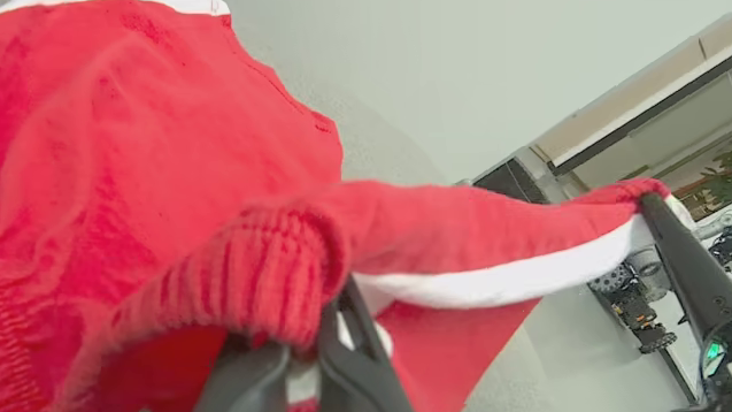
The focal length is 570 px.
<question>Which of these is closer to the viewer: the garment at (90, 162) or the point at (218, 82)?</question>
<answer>the garment at (90, 162)</answer>
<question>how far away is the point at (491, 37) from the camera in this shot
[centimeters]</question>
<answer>100 centimeters</answer>
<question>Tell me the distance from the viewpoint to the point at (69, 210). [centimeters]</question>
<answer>16 centimeters</answer>
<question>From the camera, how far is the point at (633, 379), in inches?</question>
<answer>124 inches</answer>
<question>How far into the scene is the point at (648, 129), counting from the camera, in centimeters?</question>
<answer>445 centimeters</answer>
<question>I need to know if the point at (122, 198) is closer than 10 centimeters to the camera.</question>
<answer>no</answer>
